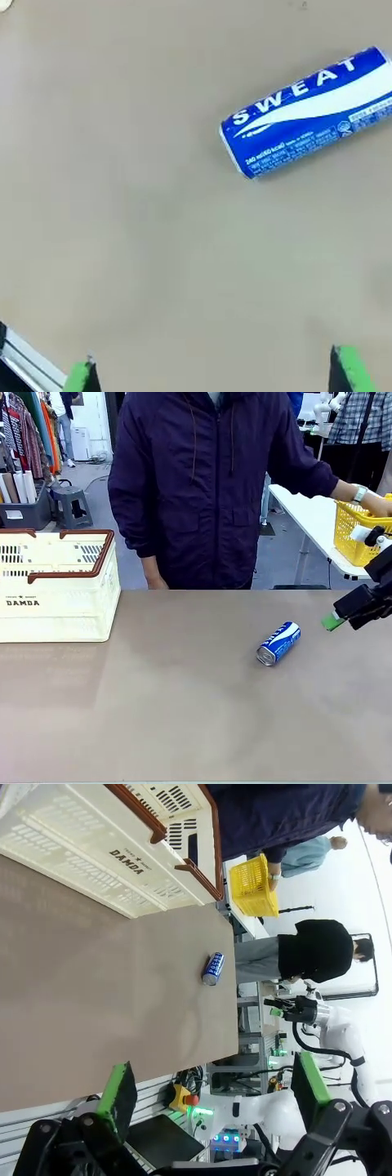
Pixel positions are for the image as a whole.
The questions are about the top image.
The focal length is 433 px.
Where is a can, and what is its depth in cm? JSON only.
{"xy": [312, 111], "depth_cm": 28.4}
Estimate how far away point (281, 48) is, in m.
0.346
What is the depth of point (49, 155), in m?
0.430
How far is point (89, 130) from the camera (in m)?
0.412
